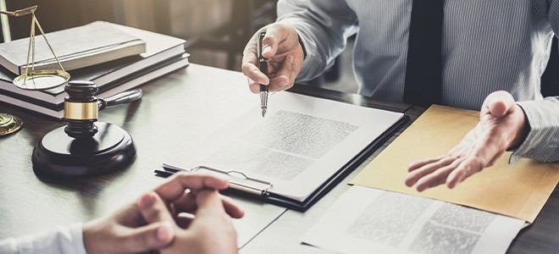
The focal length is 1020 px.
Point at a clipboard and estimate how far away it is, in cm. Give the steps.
Pixel: (263, 186)
Edges: (157, 173), (408, 118)
Apparent size = sqrt((408 - 157)**2 + (173 - 118)**2) = 257 px
Real size ~ 33.9 cm
Depth = focal length * real size / apparent size = 1020 * 33.9 / 257 = 134.5 cm
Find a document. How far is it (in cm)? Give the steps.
Pixel: (292, 141)
Edges: (179, 165), (402, 116)
Apparent size = sqrt((402 - 179)**2 + (165 - 116)**2) = 228 px
Real size ~ 32.7 cm
Depth = focal length * real size / apparent size = 1020 * 32.7 / 228 = 146.3 cm
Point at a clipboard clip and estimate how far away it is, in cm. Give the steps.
Pixel: (228, 175)
Edges: (163, 164), (271, 188)
Apparent size = sqrt((271 - 163)**2 + (188 - 164)**2) = 111 px
Real size ~ 14.6 cm
Depth = focal length * real size / apparent size = 1020 * 14.6 / 111 = 134.2 cm
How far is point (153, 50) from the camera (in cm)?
175.0
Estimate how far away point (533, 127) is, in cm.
138.0
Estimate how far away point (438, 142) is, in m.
1.45
